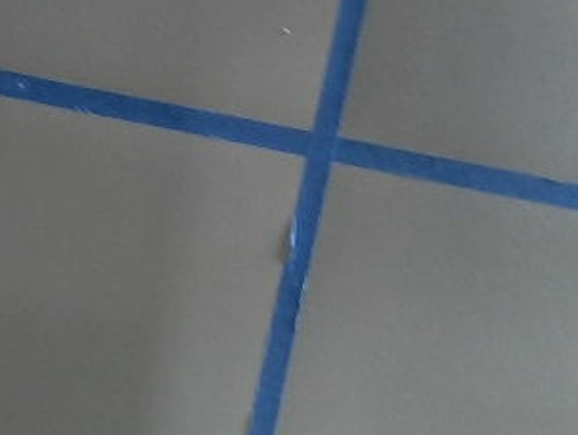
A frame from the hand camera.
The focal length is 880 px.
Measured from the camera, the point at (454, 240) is 34.5 centimetres away.
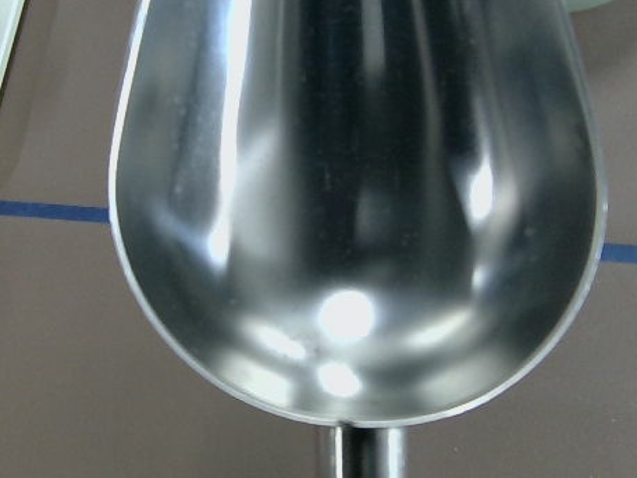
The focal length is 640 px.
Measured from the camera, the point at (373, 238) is 16.1 centimetres away.
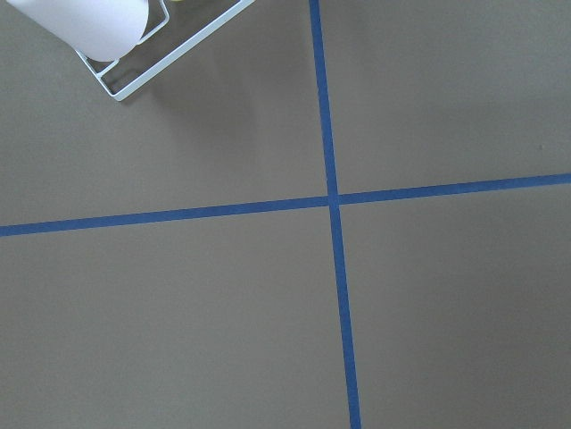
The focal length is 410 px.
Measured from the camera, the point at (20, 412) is 39.7 centimetres away.
